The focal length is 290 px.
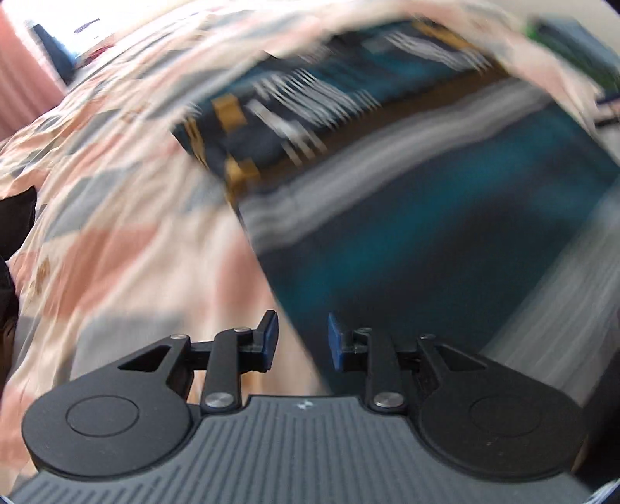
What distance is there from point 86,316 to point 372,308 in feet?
0.952

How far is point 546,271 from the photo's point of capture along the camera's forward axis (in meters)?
0.171

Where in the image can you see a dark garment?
(16,217)

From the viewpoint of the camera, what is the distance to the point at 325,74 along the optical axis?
0.345 m

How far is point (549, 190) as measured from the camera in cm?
20.0

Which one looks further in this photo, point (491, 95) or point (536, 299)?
point (491, 95)

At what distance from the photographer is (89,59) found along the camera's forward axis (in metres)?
1.264

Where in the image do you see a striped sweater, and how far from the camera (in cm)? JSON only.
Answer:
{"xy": [426, 217], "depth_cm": 21.4}

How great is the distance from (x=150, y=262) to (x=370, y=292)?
0.715 feet

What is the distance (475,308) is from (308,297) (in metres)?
0.121

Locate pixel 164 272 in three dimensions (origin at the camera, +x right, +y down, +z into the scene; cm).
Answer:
(-13.4, 1.8, 25.9)

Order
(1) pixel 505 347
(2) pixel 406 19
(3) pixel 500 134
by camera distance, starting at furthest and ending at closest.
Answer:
(2) pixel 406 19
(3) pixel 500 134
(1) pixel 505 347

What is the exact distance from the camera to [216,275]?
0.815 feet

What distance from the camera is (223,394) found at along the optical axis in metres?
0.064

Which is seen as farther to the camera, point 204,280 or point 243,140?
point 243,140

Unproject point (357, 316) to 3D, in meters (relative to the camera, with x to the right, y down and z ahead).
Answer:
(0.036, 0.043, 0.195)

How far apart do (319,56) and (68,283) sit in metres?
0.484

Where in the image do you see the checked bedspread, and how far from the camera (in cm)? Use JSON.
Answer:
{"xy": [116, 233], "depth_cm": 30.4}

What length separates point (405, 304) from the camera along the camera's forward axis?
0.191 meters

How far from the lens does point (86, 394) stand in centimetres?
5.2
